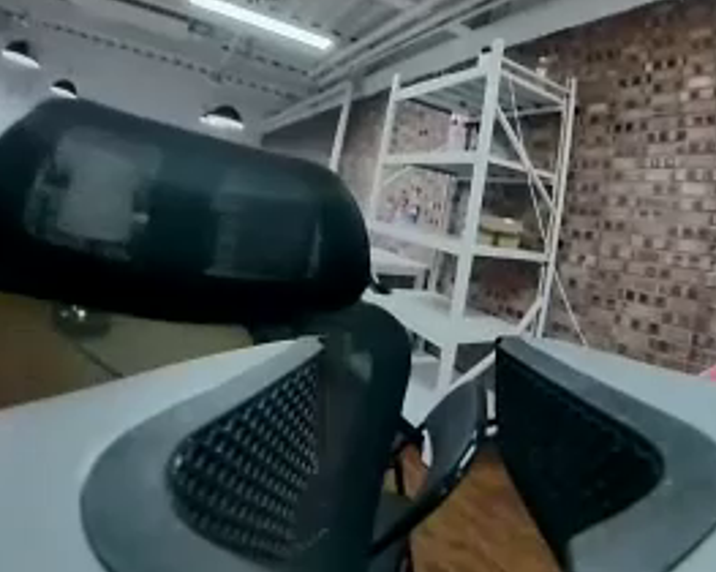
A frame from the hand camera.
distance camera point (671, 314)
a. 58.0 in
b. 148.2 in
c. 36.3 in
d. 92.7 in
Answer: a
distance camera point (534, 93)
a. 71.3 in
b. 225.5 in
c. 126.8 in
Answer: a
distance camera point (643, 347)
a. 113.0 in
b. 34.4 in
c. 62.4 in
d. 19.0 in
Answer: c
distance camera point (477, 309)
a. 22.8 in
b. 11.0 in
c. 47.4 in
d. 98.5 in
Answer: d
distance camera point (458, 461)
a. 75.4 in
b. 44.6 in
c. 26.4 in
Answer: c
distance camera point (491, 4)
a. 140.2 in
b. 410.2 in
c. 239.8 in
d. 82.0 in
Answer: d
